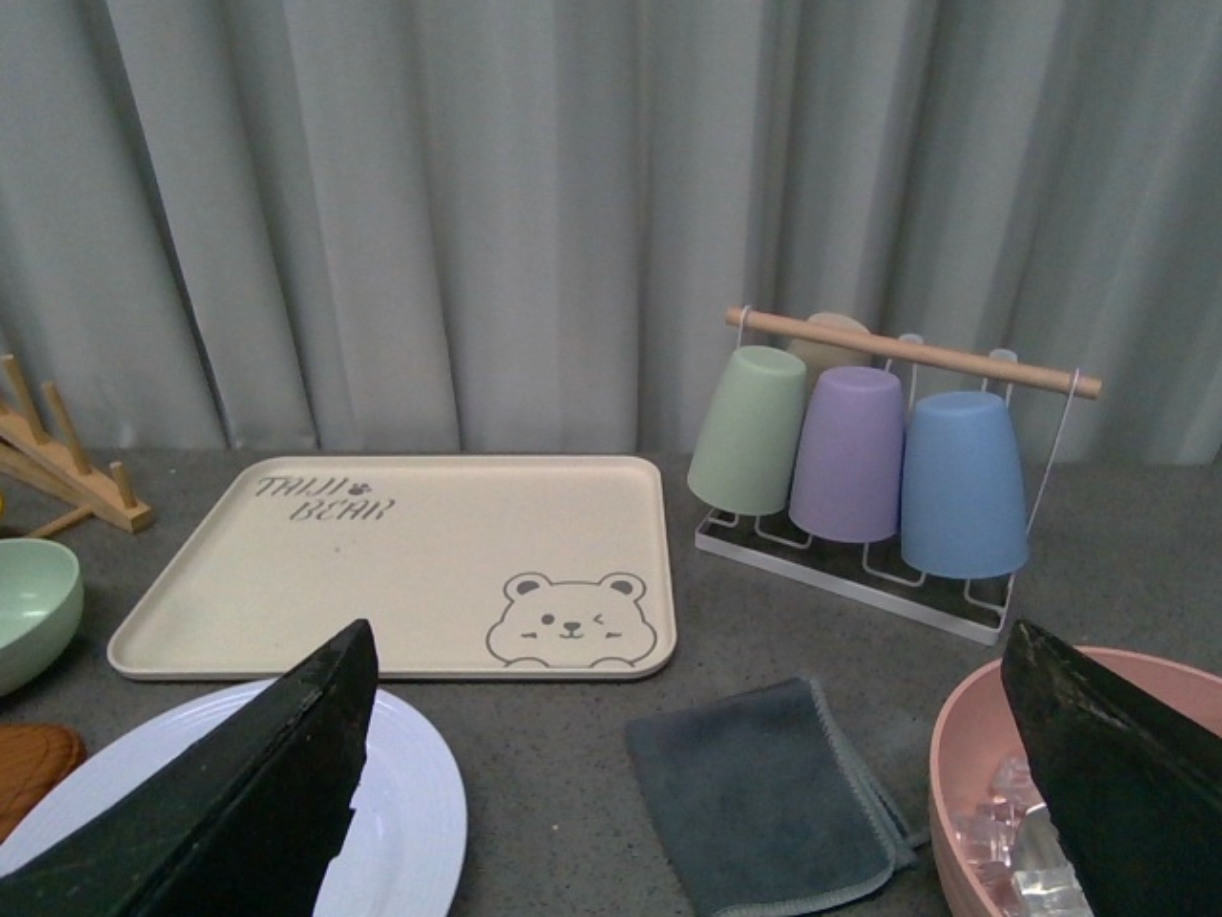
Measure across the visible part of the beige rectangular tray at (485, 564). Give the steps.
Actual size ≈ 39.6 cm
Opposite edges: (167, 568), (669, 568)
Apparent size = 669 - 167 = 502 px
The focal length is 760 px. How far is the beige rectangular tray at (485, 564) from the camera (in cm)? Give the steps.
Distance from the camera = focal length * actual size / apparent size = 760 * 39.6 / 502 = 60.0 cm
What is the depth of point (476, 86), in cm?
59.6
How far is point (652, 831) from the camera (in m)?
0.404
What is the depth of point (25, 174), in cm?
62.4
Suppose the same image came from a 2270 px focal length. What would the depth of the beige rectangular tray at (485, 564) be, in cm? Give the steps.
Distance from the camera = focal length * actual size / apparent size = 2270 * 39.6 / 502 = 179.1 cm
